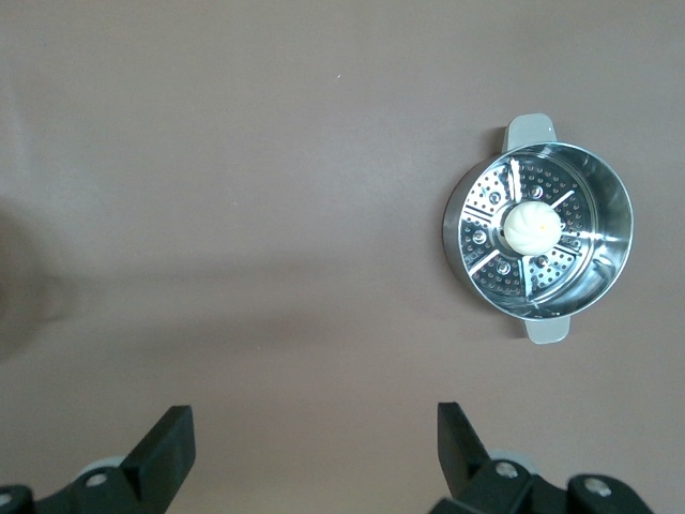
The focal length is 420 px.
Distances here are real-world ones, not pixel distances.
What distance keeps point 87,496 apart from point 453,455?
0.099 m

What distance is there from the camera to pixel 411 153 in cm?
60.0

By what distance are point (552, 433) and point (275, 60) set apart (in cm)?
71.4

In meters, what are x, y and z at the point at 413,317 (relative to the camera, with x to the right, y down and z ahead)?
(0.104, 0.090, 0.632)

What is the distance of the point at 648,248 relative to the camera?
0.629 m

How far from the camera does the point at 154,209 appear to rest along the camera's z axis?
0.599 metres

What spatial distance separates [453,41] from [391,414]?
564mm

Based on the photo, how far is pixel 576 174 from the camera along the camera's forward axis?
22.76 inches

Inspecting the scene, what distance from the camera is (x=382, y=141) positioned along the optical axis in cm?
59.7

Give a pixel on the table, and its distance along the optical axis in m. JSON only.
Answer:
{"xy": [316, 450], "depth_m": 0.654}

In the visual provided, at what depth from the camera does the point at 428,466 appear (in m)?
0.665

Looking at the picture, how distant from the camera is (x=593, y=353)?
2.129 ft

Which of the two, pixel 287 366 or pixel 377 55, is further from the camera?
pixel 287 366

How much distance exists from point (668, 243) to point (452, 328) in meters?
0.356

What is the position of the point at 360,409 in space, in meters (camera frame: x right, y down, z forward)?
(0.023, 0.237, 0.648)

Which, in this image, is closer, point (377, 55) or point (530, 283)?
point (377, 55)

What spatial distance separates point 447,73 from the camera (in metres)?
0.587

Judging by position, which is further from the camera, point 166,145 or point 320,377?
point 320,377
